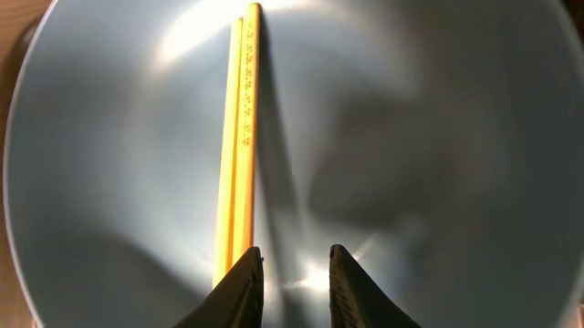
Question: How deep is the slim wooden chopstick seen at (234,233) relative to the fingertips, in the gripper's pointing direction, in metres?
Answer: Approx. 0.017 metres

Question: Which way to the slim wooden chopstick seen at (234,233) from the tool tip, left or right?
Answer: Left

